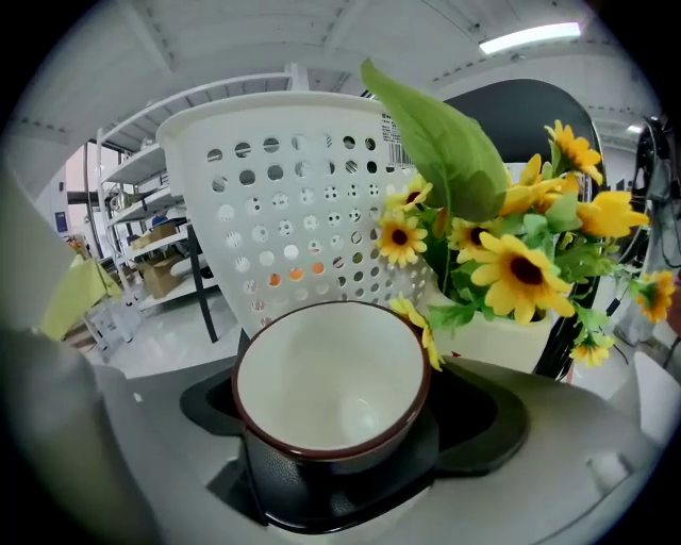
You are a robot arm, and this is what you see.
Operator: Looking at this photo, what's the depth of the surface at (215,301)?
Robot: around 47.6 inches
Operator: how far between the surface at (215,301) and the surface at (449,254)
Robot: around 64.6 inches
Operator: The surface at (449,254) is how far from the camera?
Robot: around 3.7 inches
